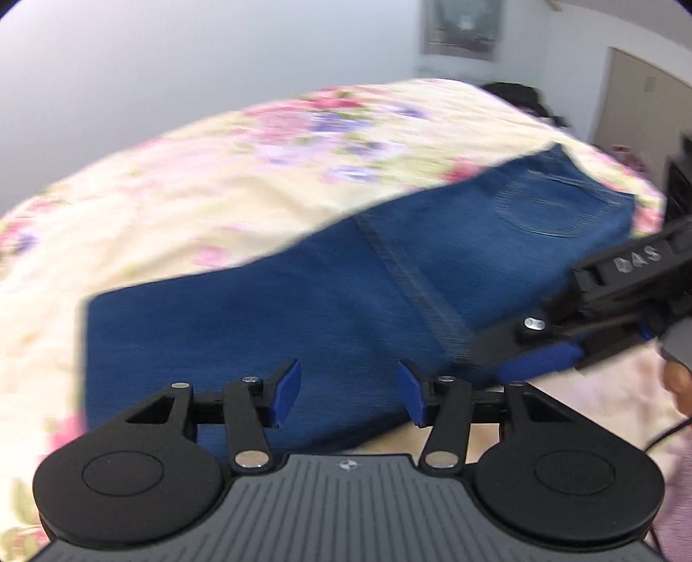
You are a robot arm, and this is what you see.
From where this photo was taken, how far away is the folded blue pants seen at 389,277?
27.8 cm
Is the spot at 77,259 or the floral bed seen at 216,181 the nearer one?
The spot at 77,259
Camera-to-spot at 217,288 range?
26.2 cm
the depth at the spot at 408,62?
176.6 cm
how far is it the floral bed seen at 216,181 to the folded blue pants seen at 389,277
31.2 cm
